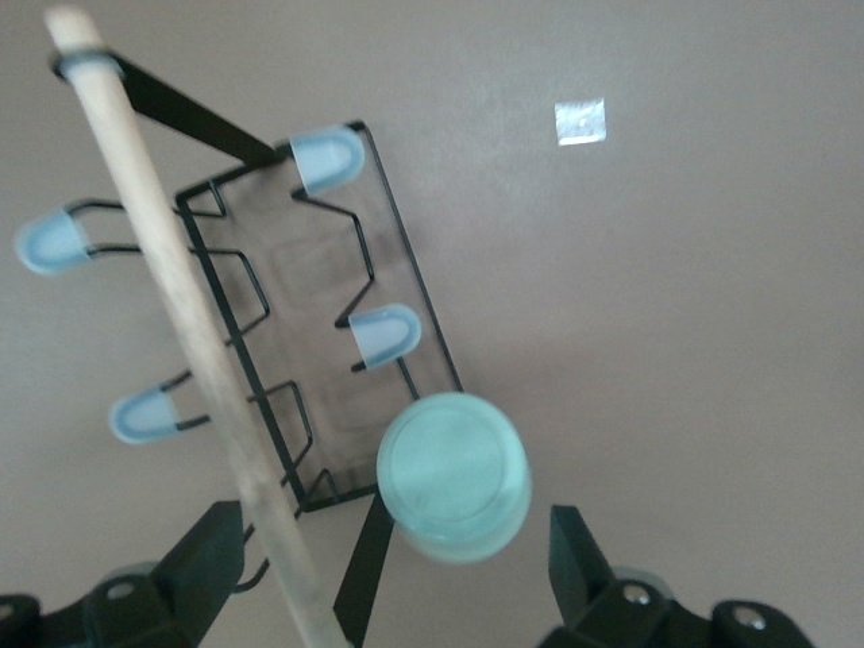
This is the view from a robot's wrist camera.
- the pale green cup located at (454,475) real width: 6.4cm
